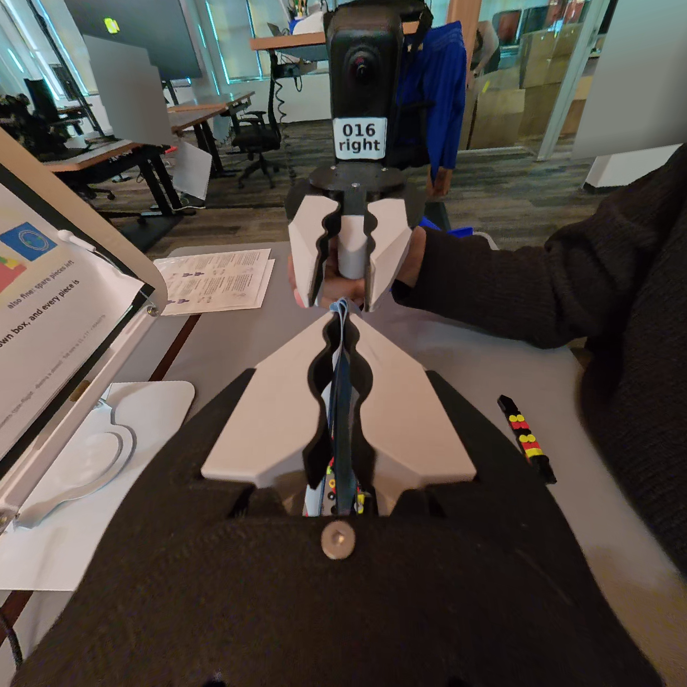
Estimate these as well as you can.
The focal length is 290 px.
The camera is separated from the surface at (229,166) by 149.0 in.
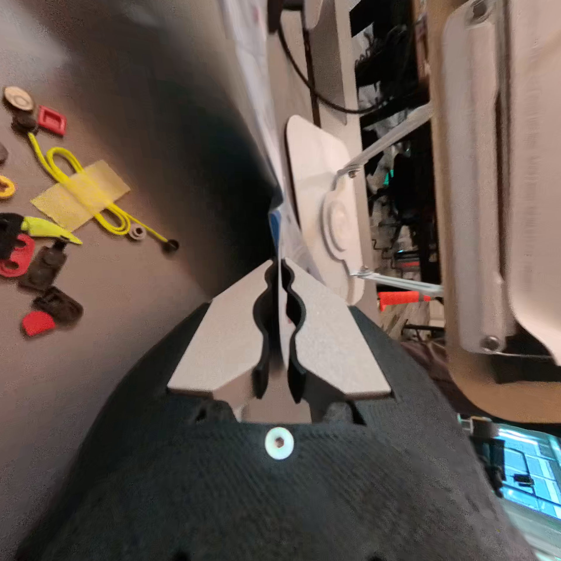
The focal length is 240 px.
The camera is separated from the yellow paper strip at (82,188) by 3.9 in.
